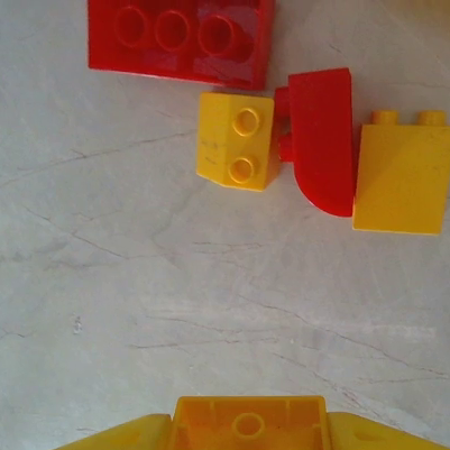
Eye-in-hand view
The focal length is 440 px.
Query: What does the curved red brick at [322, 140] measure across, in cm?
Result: 2.4
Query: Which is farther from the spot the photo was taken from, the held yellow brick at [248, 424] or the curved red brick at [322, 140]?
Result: curved red brick
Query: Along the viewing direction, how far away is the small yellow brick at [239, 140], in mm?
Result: 153
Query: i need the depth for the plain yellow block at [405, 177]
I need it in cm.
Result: 15.6
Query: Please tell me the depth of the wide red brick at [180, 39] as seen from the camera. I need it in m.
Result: 0.154
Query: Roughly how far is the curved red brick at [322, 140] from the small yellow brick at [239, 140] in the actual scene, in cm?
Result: 2.9
